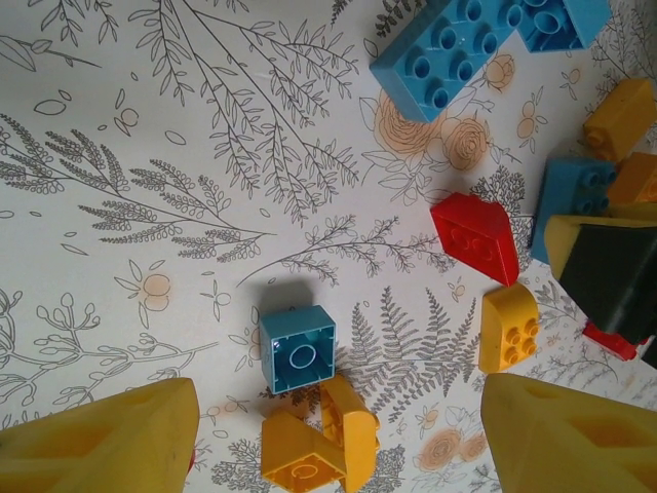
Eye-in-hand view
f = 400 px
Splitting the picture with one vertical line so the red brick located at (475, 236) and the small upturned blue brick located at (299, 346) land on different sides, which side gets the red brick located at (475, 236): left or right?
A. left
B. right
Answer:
B
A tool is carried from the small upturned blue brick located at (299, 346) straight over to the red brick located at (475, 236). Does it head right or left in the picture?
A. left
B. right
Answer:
B
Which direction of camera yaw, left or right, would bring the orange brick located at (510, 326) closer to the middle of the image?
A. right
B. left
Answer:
A
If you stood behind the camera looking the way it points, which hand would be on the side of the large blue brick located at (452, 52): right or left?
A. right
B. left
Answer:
A
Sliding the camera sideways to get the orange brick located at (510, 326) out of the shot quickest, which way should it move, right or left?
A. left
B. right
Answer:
A
